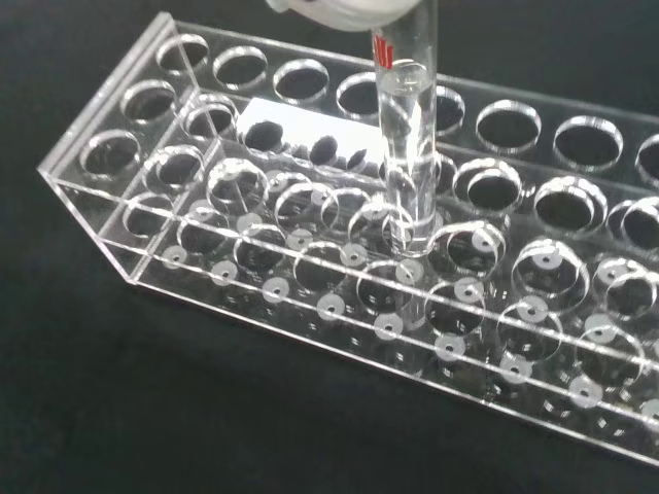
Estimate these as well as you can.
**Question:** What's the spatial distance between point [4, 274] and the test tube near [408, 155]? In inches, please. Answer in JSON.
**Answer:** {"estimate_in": 7.5}

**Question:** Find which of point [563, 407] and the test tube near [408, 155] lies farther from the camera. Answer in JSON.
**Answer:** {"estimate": "point [563, 407]"}

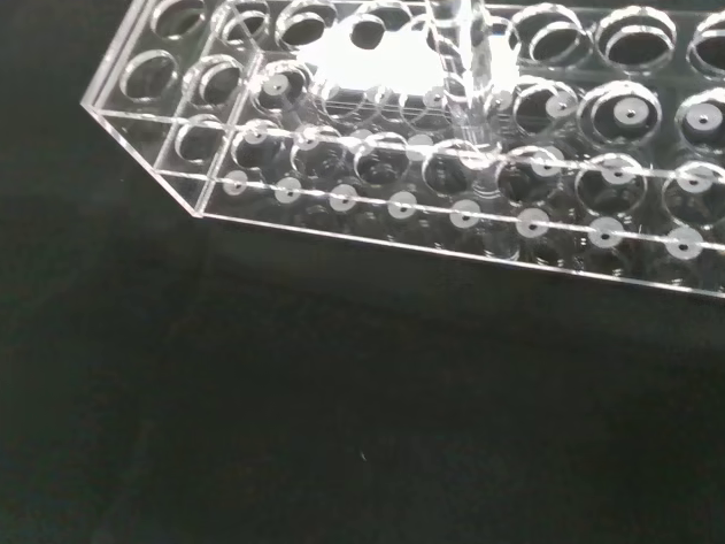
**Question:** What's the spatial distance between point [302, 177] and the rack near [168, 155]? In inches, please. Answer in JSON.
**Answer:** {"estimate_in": 1.9}

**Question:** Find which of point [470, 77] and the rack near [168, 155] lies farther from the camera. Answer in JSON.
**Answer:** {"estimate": "rack near [168, 155]"}

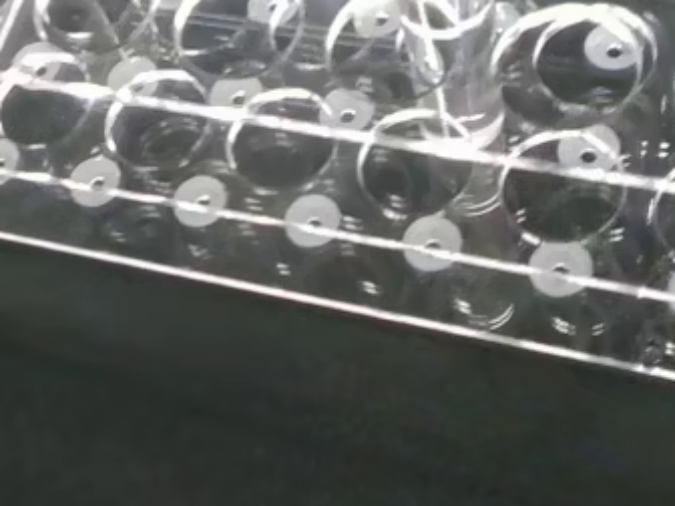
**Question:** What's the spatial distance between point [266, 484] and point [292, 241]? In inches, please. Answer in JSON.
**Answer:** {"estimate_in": 1.9}

